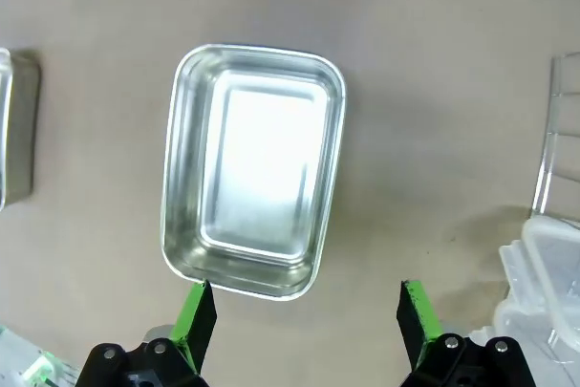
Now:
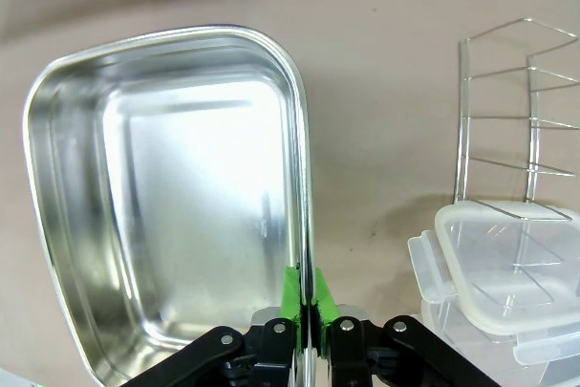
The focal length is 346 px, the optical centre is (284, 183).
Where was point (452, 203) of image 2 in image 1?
[529, 216]
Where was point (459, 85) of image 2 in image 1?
[551, 100]
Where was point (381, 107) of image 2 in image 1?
[479, 109]
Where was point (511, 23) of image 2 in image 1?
out of view
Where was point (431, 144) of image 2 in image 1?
[520, 155]
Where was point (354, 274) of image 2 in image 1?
[426, 278]
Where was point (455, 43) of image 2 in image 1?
[551, 58]
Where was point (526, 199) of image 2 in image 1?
out of view
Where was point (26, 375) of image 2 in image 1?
[40, 341]
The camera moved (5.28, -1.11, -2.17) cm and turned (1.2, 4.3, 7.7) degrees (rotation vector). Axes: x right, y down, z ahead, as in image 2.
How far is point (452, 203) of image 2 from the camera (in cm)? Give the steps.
Match in image 1: (529, 216)
Lens distortion: too large to triangulate
Depth ≈ 30.9 cm
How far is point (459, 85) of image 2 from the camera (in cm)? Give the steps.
Match in image 1: (551, 100)
Lens distortion: too large to triangulate
Depth ≈ 29.1 cm
